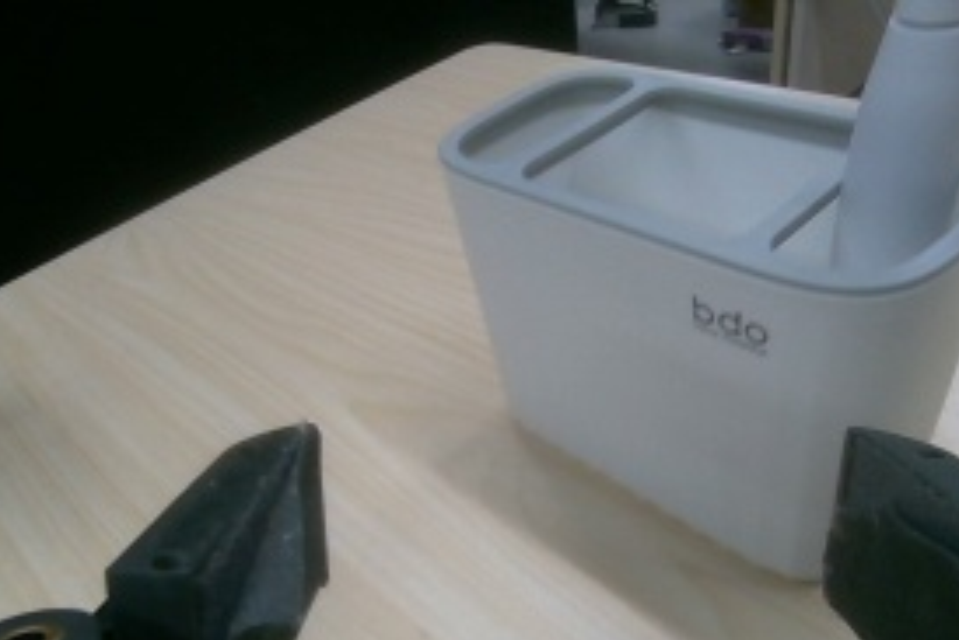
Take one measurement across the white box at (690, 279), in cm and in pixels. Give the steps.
Actual size: about 12.7 cm
Edge pixels: (618, 480), (759, 89)
Apparent size = sqrt((759 - 618)^2 + (480 - 89)^2) = 416 px
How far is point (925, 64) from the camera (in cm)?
14.6
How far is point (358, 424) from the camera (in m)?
0.316
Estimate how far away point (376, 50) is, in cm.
110.8
